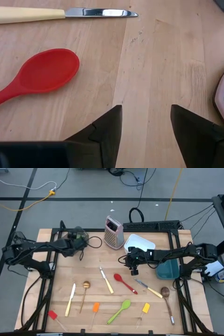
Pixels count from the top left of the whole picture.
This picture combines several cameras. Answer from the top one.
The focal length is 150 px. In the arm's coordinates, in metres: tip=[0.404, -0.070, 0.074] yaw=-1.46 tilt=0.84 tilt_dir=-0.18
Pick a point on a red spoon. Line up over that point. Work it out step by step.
Red spoon: at (33, 76)
Where the gripper would land: (122, 126)
Gap right in the image ≈ -0.097 m
Gap up in the image ≈ 0.041 m
Image right, in the arm's axes = (cos(yaw), sin(yaw)) = (cos(-1.46), sin(-1.46)) = (0.111, -0.994)
Image up, in the arm's axes = (-sin(yaw), cos(yaw)) = (0.994, 0.111)
Move = gap right × image right + gap up × image up = -0.097 × (0.111, -0.994) + 0.041 × (0.994, 0.111) = (0.030, 0.101) m
Target = tip + move = (0.404, -0.070) + (0.030, 0.101) = (0.434, 0.031) m
Length of the move = √(0.030² + 0.101²) = 0.105 m
Lined up before the move (within 0.02 m)? 0.105 ≥ 0.02, so no
